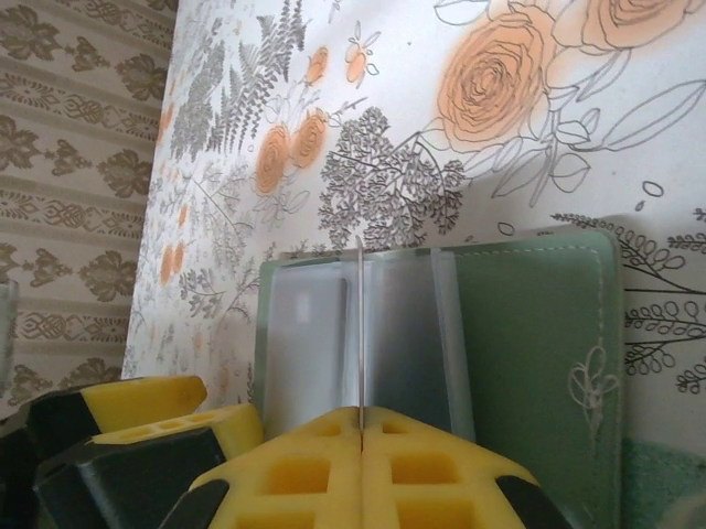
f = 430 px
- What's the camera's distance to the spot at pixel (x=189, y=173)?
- 0.388 meters
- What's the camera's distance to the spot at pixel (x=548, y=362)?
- 0.097 meters
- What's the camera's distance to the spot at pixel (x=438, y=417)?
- 0.116 meters
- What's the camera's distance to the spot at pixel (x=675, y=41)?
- 0.088 meters
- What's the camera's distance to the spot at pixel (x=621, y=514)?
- 0.083 meters
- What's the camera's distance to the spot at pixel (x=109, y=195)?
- 0.573 meters
